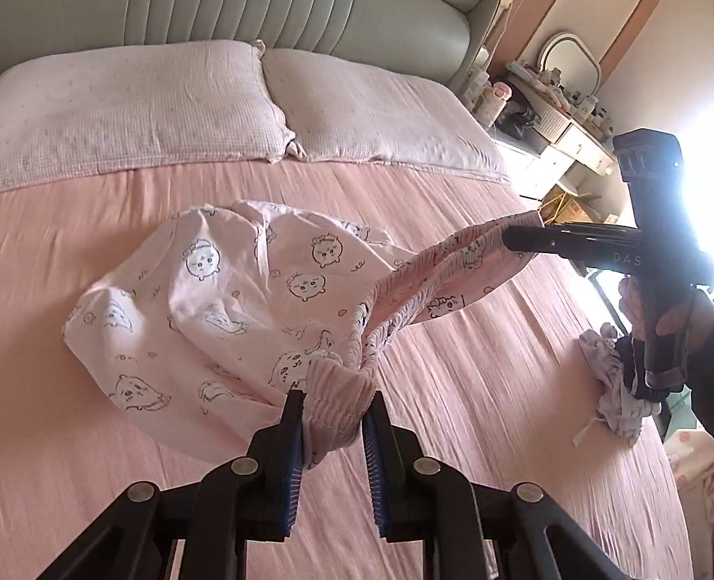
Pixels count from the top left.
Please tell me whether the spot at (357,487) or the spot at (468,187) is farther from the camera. The spot at (468,187), by depth.
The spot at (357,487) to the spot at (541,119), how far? I'd say 1459 mm.
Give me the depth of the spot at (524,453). 394 mm, roughly.
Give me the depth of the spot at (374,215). About 551 mm.
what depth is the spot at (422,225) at 588 mm from the camera.
